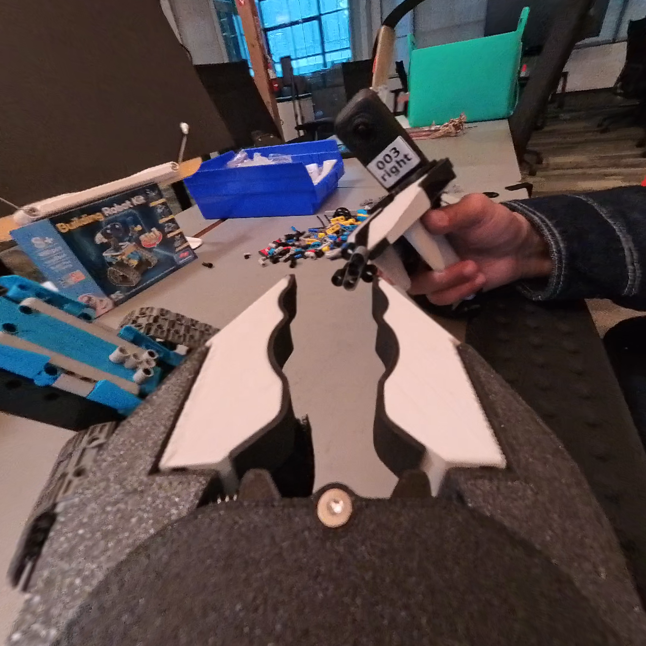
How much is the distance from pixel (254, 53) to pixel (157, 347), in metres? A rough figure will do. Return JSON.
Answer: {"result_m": 4.78}
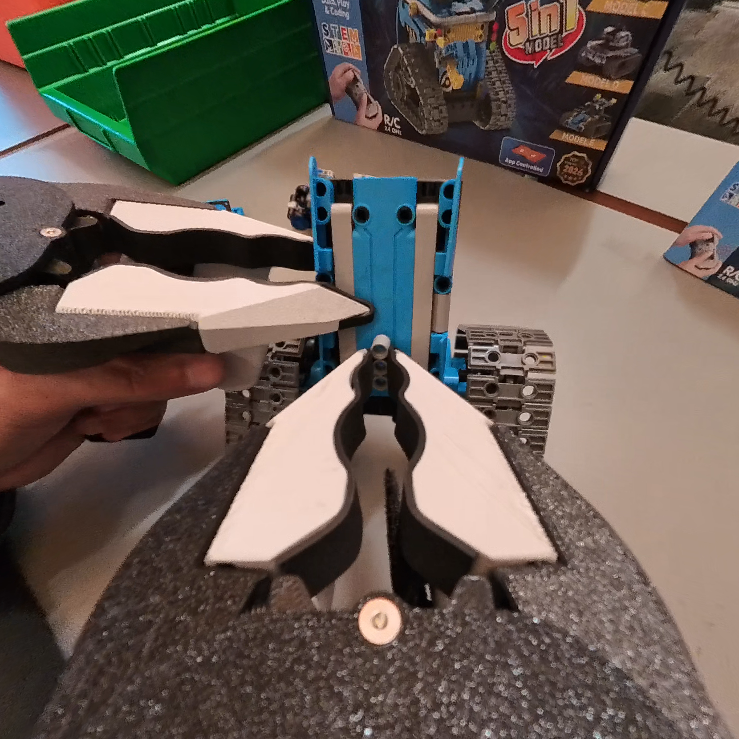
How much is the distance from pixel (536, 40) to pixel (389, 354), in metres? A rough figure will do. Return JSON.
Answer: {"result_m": 0.32}
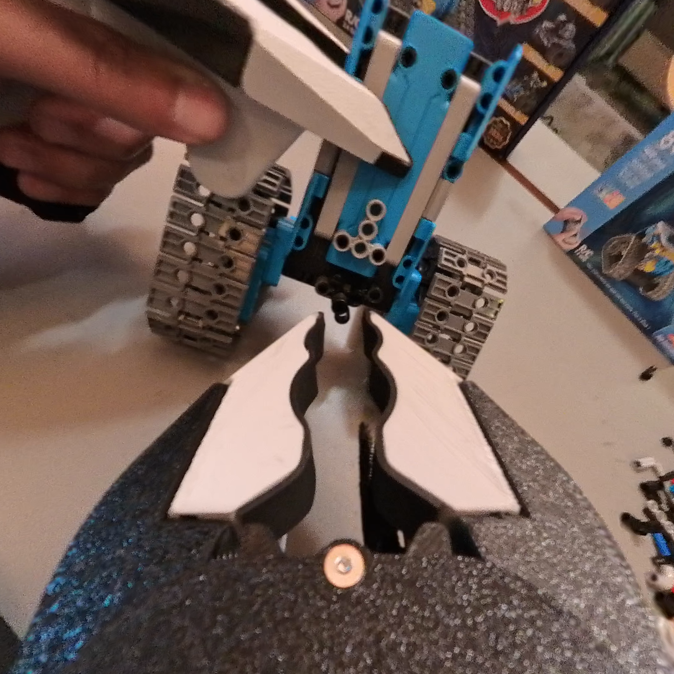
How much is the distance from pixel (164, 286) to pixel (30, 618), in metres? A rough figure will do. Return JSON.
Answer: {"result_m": 0.13}
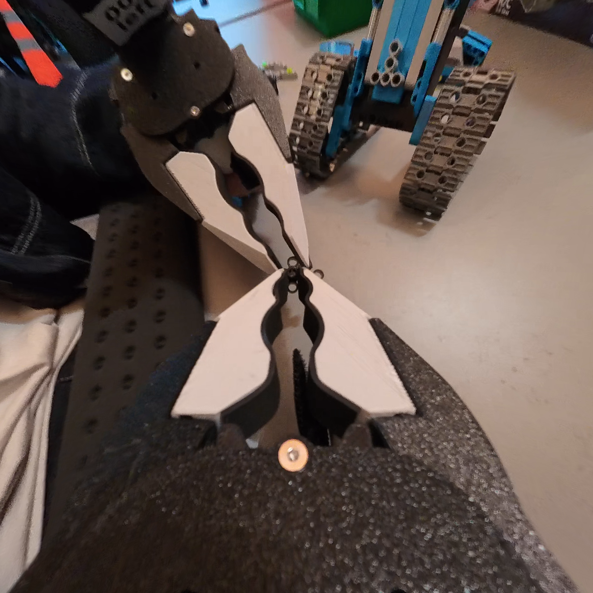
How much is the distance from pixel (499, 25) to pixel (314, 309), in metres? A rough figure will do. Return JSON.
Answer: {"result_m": 0.54}
